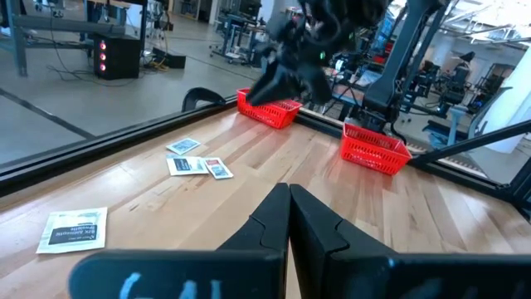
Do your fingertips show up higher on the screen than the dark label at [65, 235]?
yes
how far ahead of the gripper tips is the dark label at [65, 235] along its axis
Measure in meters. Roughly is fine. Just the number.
0.11
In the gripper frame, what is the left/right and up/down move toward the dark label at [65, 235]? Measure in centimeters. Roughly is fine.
left by 20 and down by 10
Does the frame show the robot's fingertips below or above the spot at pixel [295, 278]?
above
